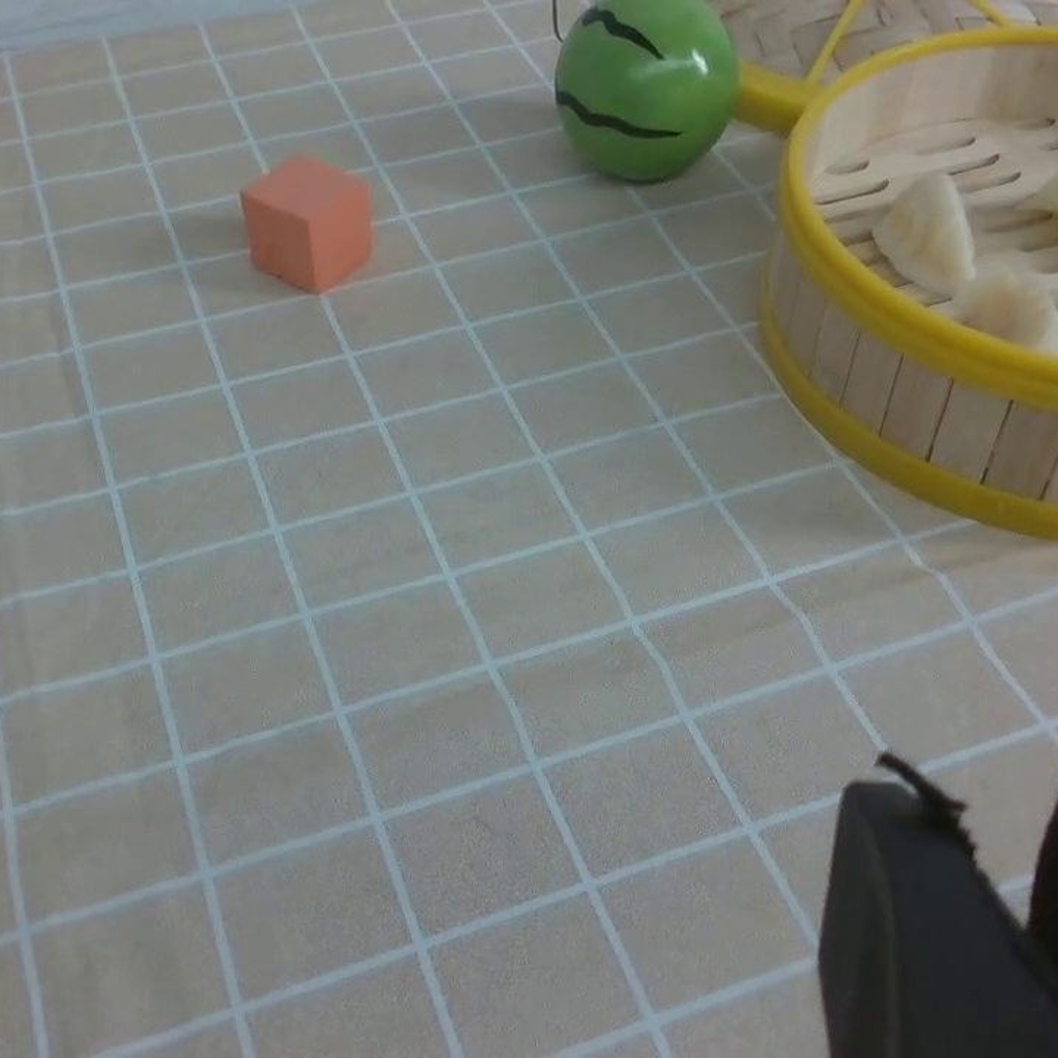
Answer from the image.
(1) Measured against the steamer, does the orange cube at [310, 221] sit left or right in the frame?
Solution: Left
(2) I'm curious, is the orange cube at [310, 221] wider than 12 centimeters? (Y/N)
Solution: N
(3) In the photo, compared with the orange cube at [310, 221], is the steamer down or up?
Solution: Down
